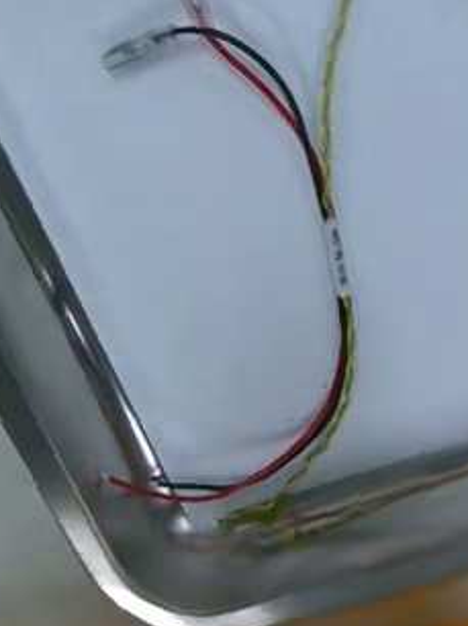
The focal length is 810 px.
lens-to-point (281, 604) distance: 252mm
point (84, 244) range from camera: 248mm
relative depth point (172, 297) wrt point (436, 103): 33mm
